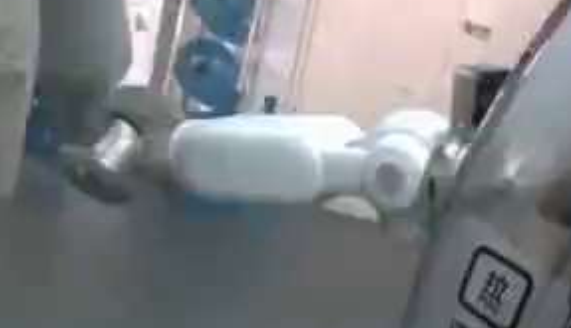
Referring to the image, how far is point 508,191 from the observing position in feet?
0.62

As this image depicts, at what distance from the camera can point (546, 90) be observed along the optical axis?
0.18 m

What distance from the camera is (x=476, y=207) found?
0.639 feet

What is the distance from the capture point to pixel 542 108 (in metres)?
0.18

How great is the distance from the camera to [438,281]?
7.98 inches

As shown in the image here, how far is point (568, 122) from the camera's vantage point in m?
0.18

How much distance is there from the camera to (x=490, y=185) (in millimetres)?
192

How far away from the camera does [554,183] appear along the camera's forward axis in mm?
182

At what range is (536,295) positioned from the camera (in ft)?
0.60

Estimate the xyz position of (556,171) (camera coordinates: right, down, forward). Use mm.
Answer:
(78, 2, 181)
